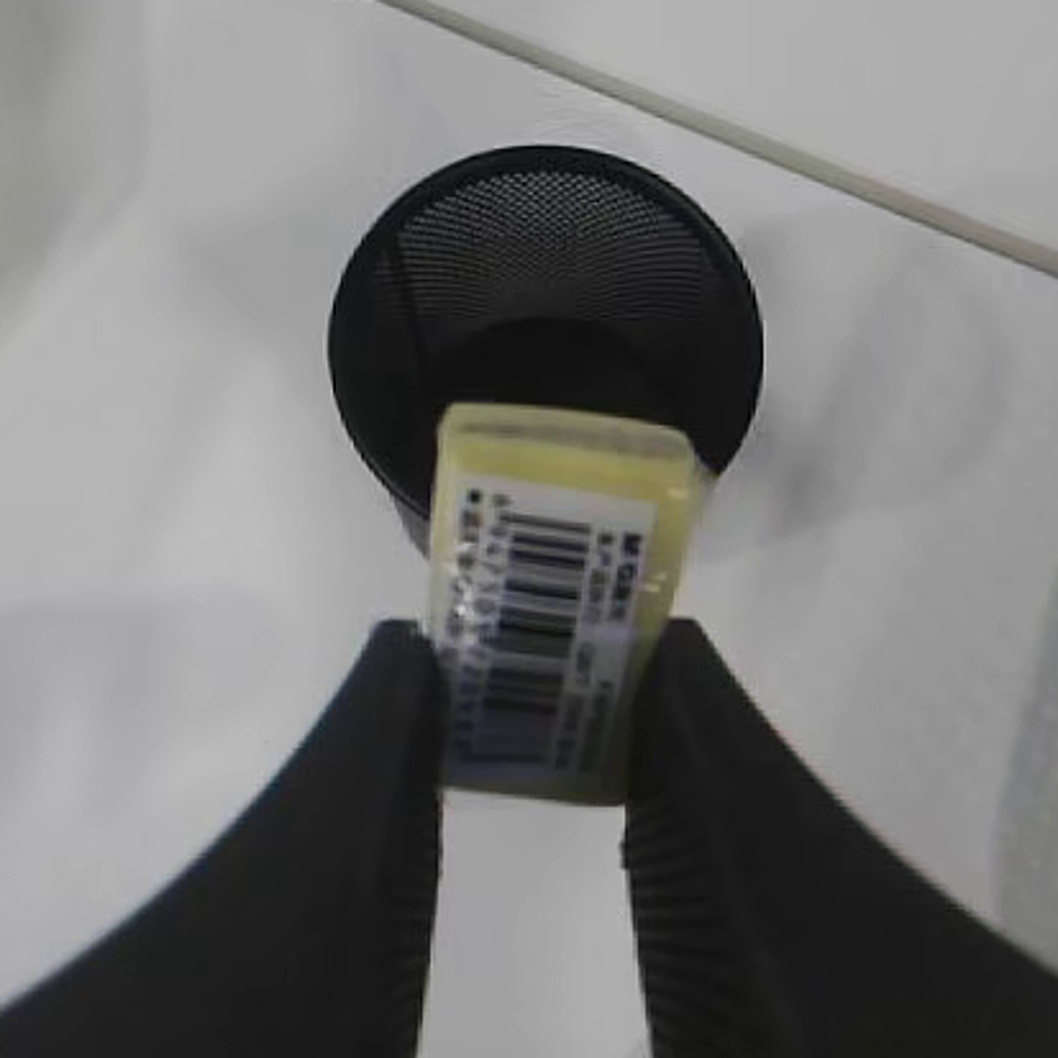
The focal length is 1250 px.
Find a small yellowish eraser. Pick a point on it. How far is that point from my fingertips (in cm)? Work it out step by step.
Where the fingertips would meet: pixel (528, 658), depth ~ 12.1 cm
Small yellowish eraser: pixel (567, 508), depth ~ 10.5 cm
Forward = object depth - fingertip depth = 10.5 - 12.1 = -1.6 cm
Right of the fingertips ~ 0.3 cm
Down from the fingertips ~ -1.6 cm
Total distance = sqrt(forward**2 + right**2 + down**2) = sqrt((-1.6)**2 + 0.3**2 + (-1.6)**2) = 2.3 cm
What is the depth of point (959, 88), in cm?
37.1
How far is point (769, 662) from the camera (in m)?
0.32
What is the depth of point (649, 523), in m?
0.10
